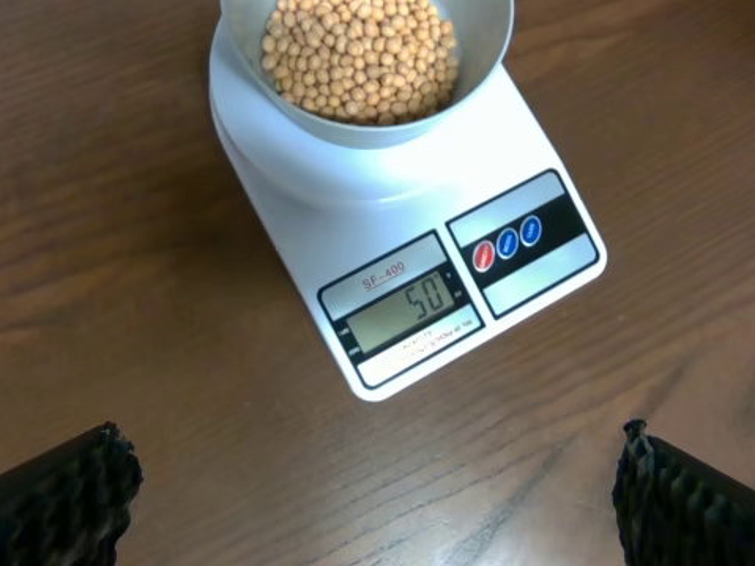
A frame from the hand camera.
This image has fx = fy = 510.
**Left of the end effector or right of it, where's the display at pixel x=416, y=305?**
Right, no doubt.

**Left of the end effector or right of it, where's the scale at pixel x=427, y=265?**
Right, no doubt.

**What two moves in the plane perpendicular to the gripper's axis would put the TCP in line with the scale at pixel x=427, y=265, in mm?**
Shift 24 millimeters to the right and 32 millimeters down.

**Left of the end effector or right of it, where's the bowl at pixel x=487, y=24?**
Right, no doubt.

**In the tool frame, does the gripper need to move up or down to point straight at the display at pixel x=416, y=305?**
Move the gripper down.

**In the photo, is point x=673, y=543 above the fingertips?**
No.

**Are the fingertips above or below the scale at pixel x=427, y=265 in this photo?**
In the photo, the fingertips are below the scale at pixel x=427, y=265.

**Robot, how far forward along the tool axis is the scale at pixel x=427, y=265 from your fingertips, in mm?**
162 millimeters from the fingertips.

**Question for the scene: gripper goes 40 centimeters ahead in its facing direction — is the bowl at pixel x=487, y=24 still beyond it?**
No.

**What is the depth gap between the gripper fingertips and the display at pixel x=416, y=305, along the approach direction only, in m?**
The display at pixel x=416, y=305 is 0.152 meters ahead.

